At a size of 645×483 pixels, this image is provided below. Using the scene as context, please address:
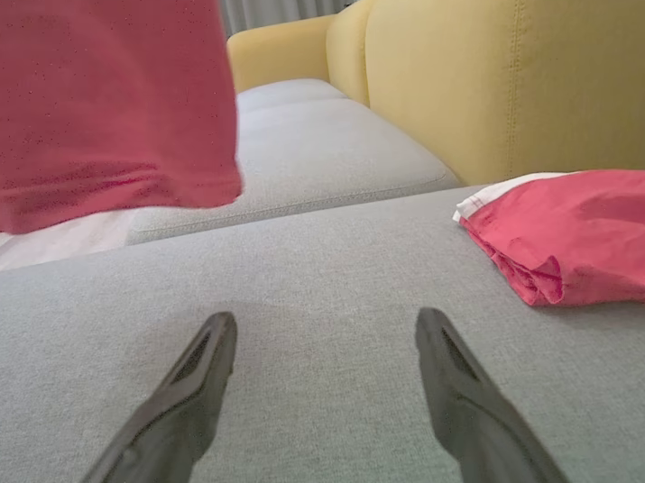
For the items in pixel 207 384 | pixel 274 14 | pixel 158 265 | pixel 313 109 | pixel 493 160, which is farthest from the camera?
pixel 274 14

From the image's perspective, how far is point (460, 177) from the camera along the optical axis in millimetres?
761

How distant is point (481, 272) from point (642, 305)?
98 millimetres

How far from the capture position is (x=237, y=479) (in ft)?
0.628

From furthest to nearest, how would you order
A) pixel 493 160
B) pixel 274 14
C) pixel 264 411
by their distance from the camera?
pixel 274 14 → pixel 493 160 → pixel 264 411

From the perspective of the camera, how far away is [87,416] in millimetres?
234

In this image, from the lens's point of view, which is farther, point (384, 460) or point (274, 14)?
point (274, 14)

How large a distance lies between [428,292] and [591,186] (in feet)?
0.494

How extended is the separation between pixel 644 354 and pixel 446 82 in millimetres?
660

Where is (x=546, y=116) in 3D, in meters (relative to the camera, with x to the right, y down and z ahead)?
(0.298, -0.165, 0.608)

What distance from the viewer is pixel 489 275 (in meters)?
0.313

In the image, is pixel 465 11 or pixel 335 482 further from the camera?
pixel 465 11

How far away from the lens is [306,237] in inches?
16.52

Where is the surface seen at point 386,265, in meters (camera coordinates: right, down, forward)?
(0.049, 0.019, 0.342)

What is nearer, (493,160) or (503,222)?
(503,222)

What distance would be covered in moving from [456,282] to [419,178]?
1.338ft

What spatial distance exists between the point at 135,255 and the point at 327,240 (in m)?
0.196

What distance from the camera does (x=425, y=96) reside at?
36.56 inches

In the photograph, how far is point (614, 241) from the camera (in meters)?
0.283

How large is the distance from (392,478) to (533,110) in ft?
1.859

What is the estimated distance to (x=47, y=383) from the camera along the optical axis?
0.264 m

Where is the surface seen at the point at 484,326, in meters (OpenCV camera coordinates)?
(0.097, 0.051, 0.261)

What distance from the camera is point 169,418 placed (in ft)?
0.242
